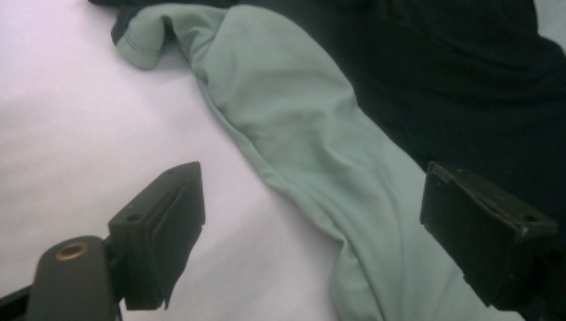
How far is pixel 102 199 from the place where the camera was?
0.140m

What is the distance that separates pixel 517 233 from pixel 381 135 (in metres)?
0.103

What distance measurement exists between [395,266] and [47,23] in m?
0.261

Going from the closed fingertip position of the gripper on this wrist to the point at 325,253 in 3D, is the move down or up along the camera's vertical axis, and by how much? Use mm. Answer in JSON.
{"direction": "down", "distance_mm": 38}

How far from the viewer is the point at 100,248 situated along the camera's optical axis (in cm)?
6.2

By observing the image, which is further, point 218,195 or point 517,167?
point 517,167

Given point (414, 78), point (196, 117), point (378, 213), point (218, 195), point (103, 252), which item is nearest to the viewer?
point (103, 252)

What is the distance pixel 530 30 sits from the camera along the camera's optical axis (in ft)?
0.754

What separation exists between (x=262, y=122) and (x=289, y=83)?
26 mm

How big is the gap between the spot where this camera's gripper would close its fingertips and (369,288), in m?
0.049

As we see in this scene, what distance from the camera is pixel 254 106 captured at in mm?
159

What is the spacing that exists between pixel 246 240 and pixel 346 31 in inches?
5.89

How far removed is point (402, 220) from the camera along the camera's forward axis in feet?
0.429

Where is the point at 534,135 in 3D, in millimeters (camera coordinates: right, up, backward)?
(165, 16, -189)

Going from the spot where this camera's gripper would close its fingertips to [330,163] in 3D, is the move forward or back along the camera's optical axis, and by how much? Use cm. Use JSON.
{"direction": "forward", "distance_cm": 2.8}

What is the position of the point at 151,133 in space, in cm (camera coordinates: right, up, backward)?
(-7.4, 1.6, -16.3)

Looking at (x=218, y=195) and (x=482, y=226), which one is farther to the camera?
(x=218, y=195)

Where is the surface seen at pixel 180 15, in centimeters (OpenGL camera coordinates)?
(-5.9, 8.4, -16.7)

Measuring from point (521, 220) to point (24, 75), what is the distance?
0.793ft

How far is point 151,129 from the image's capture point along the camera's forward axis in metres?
0.164

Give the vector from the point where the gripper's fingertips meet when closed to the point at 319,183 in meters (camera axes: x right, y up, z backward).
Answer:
(0.008, -0.004, -0.029)

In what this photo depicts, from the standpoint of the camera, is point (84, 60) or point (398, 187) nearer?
point (398, 187)

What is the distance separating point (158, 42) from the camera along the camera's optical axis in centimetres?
17.4

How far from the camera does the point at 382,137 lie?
0.524 feet

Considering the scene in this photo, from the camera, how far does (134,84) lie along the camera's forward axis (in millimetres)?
179

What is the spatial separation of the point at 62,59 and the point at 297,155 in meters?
0.163

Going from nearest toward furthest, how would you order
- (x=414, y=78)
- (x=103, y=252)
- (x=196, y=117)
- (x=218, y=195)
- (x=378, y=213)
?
(x=103, y=252)
(x=378, y=213)
(x=218, y=195)
(x=196, y=117)
(x=414, y=78)
